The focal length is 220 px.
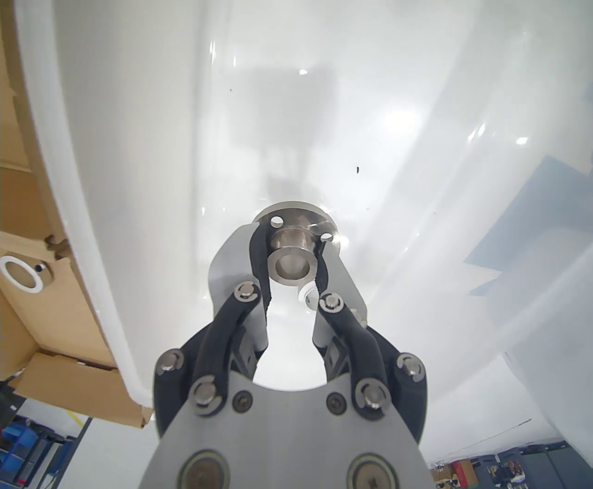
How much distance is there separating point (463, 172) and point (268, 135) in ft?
0.450

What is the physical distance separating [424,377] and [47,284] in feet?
1.108

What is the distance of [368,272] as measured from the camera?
0.666 feet

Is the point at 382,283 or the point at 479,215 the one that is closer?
the point at 479,215

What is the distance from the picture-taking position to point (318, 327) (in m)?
0.090

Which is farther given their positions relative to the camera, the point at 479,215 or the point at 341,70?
the point at 479,215

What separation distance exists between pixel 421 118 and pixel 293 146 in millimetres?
81

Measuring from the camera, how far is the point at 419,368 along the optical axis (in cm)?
7.2

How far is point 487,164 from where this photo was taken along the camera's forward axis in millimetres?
145

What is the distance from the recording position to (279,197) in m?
0.164

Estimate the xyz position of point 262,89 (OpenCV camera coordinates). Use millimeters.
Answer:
(-15, -92, 126)

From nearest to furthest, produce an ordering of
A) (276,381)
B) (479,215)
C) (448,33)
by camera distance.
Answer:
(448,33), (479,215), (276,381)

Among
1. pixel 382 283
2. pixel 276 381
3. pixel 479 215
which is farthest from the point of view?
pixel 276 381

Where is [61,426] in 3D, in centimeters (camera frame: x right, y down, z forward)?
(-333.2, 262.2, 282.7)

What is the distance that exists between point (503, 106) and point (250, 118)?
158 mm

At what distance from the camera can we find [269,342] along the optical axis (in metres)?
0.269

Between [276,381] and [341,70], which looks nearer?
[341,70]

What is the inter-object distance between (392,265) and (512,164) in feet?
0.368

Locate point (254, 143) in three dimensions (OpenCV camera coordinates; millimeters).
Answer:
(-23, -68, 143)

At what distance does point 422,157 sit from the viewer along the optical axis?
0.476 feet

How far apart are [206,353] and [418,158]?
0.165m

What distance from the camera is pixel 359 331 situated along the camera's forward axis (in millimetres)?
78

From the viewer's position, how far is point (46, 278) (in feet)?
0.705
